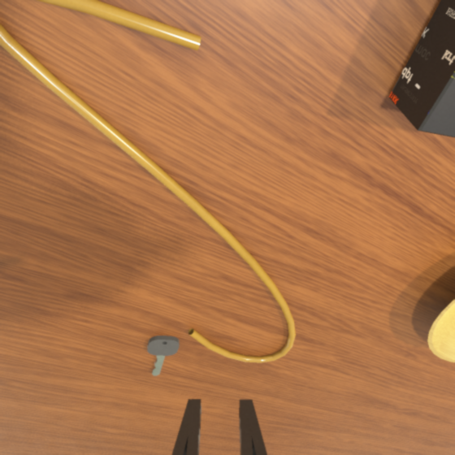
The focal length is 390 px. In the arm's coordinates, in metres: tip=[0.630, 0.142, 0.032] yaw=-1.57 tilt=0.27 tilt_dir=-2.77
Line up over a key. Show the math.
Key: pixel (162, 349)
Spot straight below the gripper: (202, 198)
Gap right in the picture ≈ -0.034 m
Gap up in the picture ≈ -0.140 m
Picture right, in the arm's axes = (cos(yaw), sin(yaw)) = (cos(-1.57), sin(-1.57)) = (0.001, -1.000)
Picture up, in the arm's axes = (-sin(yaw), cos(yaw)) = (1.000, 0.001)
Move = gap right × picture right + gap up × picture up = -0.034 × (0.001, -1.000) + (-0.140) × (1.000, 0.001) = (-0.140, 0.034) m
Goal = tip + move = (0.630, 0.142) + (-0.140, 0.034) = (0.490, 0.176) m
Distance to move = √((-0.140)² + 0.034²) = 0.144 m
Lined up before moving (within 0.02 m)? 0.144 ≥ 0.02, so no
